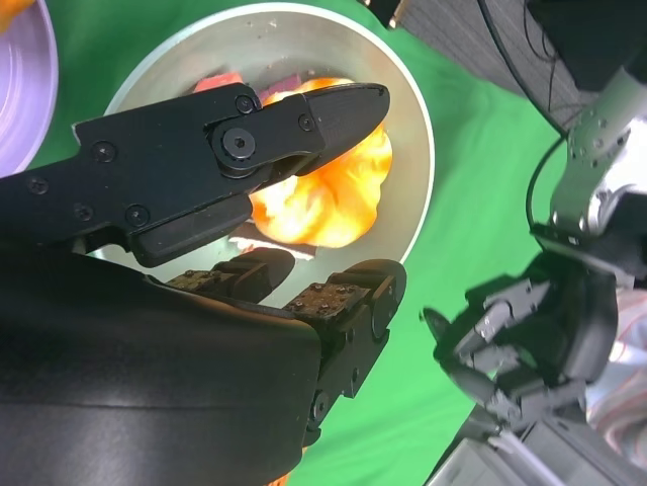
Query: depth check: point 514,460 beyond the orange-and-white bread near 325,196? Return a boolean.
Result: true
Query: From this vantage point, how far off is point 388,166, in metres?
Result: approximately 0.253 m
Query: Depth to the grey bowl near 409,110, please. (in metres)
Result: approximately 0.229 m
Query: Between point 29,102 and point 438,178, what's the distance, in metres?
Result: approximately 0.325 m
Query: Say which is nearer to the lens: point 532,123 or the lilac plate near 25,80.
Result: the lilac plate near 25,80
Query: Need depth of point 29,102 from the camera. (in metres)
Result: approximately 0.209 m
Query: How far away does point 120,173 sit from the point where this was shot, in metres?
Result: approximately 0.068 m
